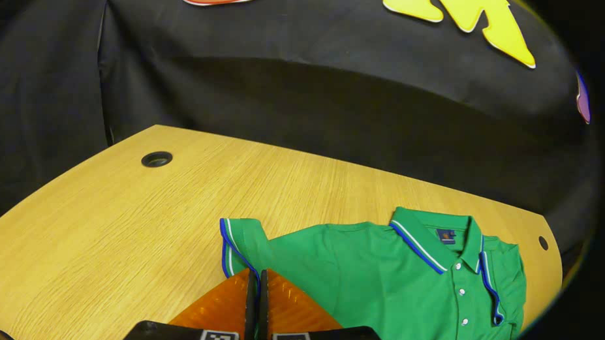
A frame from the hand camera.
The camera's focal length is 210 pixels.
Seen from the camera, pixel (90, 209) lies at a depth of 14.9cm.
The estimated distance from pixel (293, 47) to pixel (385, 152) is 25.4cm.
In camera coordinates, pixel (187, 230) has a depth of 17.4cm.
